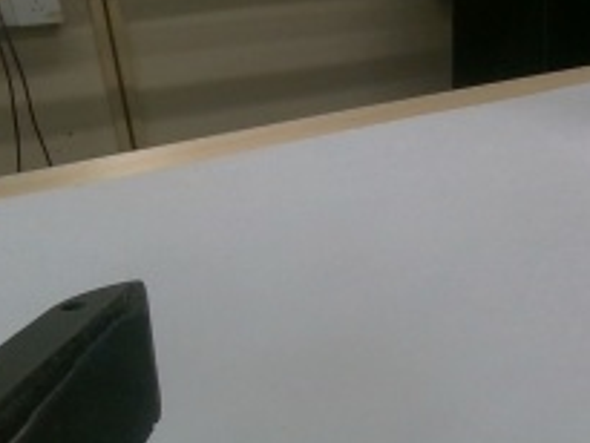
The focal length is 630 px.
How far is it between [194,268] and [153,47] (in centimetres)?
127.9

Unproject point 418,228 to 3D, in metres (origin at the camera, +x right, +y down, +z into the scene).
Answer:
(0.067, 0.004, 0.332)

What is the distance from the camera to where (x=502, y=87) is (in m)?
0.633

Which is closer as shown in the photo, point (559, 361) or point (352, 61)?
point (559, 361)

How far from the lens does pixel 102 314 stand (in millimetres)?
84

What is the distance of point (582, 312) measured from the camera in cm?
25.7

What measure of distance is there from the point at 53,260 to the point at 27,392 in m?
0.269

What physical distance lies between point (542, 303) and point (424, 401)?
3.29 inches

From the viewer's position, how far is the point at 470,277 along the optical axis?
287 mm

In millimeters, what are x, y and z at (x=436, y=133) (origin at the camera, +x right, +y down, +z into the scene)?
(105, -65, 460)

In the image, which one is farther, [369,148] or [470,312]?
[369,148]

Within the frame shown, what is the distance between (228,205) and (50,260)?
97 mm

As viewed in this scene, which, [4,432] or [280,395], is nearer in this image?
[4,432]

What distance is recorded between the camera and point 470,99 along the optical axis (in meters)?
0.597

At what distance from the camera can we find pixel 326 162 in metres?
0.417

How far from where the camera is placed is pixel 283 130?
543 millimetres

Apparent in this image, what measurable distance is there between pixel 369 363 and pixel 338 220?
121mm

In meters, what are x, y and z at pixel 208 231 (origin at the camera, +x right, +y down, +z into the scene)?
(-0.044, 0.006, 0.343)

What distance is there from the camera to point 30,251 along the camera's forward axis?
332mm

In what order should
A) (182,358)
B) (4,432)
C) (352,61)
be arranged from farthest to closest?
(352,61) → (182,358) → (4,432)

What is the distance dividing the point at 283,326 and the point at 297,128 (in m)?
0.307

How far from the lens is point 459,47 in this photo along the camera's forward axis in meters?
1.442

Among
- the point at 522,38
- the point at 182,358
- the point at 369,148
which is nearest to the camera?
the point at 182,358
